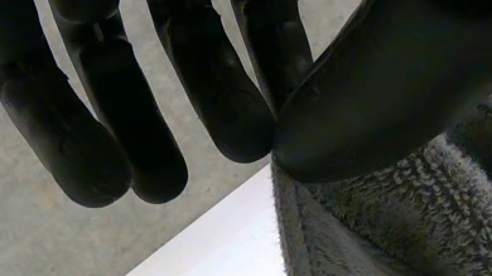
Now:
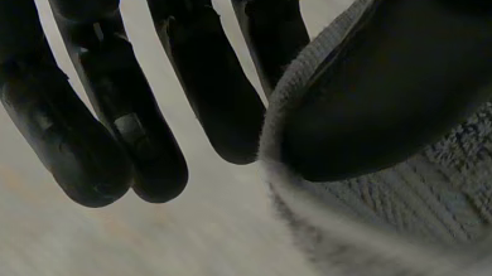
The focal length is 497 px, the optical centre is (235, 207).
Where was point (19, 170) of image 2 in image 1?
out of view
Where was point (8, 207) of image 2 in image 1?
out of view
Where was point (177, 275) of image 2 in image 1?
out of view
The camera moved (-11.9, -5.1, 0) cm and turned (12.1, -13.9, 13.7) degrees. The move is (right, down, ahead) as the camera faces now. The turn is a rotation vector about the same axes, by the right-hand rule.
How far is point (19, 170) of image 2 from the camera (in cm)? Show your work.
Match in image 1: out of view, so can't triangulate
Depth by eye ≈ 68.5 cm
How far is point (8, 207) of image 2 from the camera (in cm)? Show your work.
Match in image 1: out of view, so can't triangulate
Depth by eye ≈ 68.0 cm
